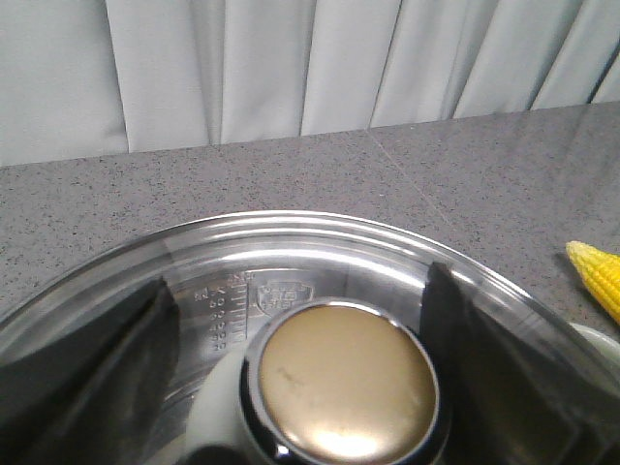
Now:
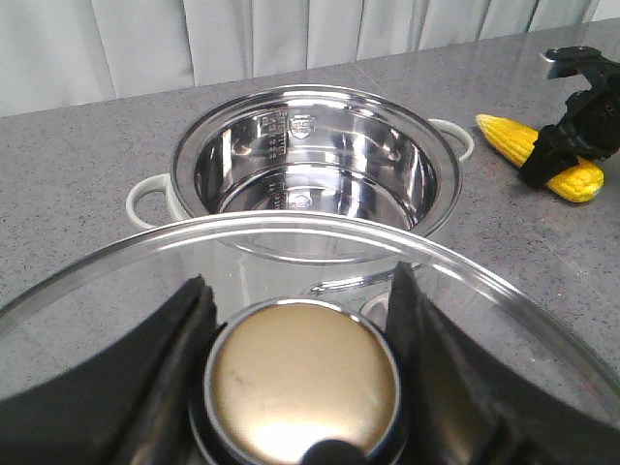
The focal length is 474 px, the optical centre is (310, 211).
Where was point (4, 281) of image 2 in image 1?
out of view
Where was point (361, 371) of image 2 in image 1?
moved
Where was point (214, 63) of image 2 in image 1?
[161, 122]
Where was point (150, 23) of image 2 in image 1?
[53, 58]
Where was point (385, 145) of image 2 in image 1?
hidden
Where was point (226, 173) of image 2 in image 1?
hidden
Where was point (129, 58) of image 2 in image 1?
[18, 109]
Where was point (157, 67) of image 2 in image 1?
[67, 123]
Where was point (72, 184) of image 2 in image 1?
out of view
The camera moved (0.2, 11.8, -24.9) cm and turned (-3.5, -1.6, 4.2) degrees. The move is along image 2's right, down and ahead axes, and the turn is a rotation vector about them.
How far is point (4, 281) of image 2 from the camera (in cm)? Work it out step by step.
Same point in image 1: out of view, so can't triangulate
Depth ≈ 45.4 cm
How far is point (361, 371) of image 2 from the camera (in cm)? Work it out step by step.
Same point in image 1: it moved, so can't triangulate
Depth ≈ 9.5 cm
